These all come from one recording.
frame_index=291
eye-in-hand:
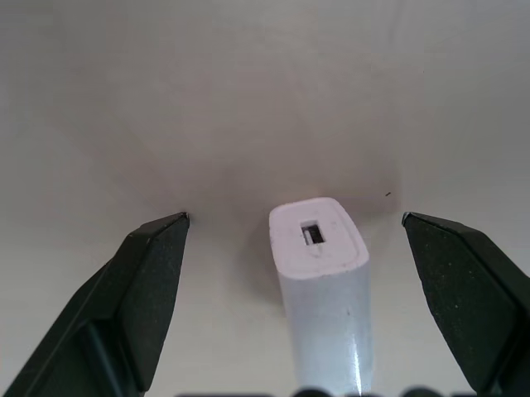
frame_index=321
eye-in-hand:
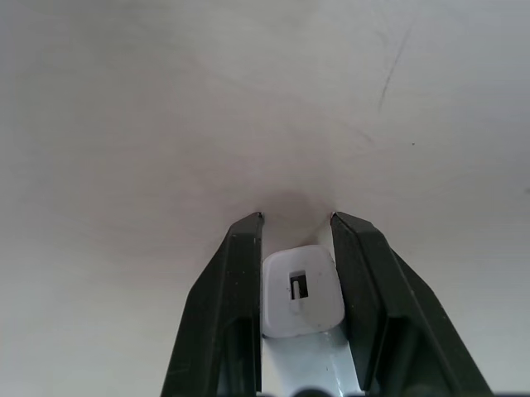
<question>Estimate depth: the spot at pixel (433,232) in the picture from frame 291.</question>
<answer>8.6 cm</answer>
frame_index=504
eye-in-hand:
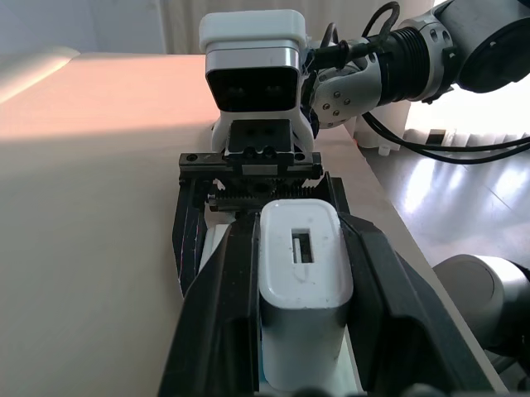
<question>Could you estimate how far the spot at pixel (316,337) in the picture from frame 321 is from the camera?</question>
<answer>7.7 cm</answer>
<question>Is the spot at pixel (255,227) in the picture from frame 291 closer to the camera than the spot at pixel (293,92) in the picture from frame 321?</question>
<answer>No</answer>
